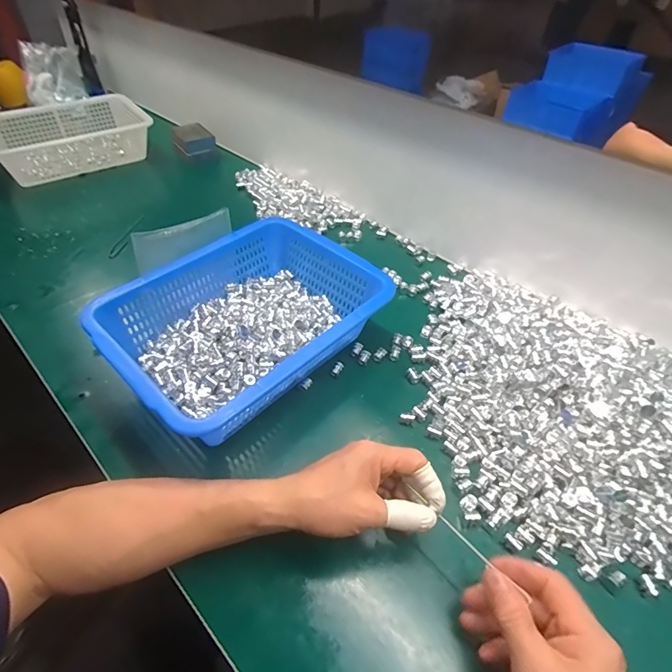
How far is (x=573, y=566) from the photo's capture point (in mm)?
396

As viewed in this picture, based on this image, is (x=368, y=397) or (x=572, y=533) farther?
(x=368, y=397)

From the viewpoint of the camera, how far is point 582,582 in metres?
0.39

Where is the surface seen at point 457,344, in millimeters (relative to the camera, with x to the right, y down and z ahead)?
(156, 11, 557)

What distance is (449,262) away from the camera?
0.70 metres

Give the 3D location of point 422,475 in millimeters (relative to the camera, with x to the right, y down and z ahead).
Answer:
(73, 119, 369)

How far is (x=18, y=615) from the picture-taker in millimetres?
304

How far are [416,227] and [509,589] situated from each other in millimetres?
581

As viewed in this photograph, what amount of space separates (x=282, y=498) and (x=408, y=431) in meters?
0.19

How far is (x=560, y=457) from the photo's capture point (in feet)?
1.42

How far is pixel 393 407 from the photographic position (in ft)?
1.64

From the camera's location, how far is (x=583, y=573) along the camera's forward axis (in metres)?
0.39

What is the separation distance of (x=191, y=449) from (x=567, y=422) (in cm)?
39.6

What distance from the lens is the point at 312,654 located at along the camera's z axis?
1.098 feet

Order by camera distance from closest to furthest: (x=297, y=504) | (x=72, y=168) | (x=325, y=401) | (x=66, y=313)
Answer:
(x=297, y=504), (x=325, y=401), (x=66, y=313), (x=72, y=168)

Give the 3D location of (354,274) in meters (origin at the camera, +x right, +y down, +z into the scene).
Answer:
(0.024, -0.081, 0.553)

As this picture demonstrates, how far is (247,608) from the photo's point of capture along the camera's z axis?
0.34 meters

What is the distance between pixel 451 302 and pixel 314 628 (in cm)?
43.3

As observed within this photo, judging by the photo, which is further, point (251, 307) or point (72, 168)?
point (72, 168)

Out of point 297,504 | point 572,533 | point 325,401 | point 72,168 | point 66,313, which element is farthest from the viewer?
point 72,168

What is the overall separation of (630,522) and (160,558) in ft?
1.35

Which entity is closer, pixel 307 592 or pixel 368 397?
pixel 307 592

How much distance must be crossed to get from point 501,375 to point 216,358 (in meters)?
0.33
